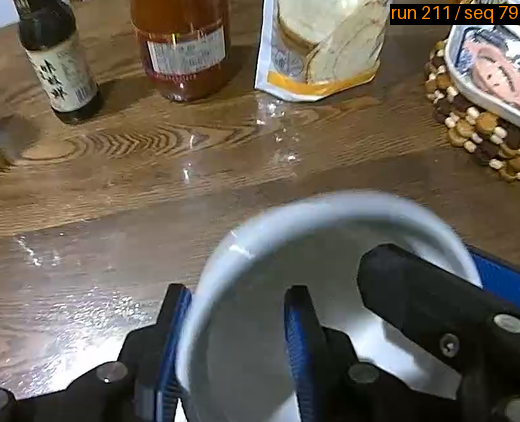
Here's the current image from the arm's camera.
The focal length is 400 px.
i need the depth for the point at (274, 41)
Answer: Its depth is about 0.274m.
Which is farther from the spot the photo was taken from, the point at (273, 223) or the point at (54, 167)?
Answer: Farther: the point at (54, 167)
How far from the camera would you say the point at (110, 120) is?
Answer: It's 0.308m away.
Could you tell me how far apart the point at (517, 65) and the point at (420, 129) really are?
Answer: My estimate is 0.109m.
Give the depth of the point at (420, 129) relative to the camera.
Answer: Around 0.304m.
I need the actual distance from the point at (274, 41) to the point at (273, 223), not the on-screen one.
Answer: About 0.213m apart.
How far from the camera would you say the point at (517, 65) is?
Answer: Roughly 0.273m from the viewpoint.
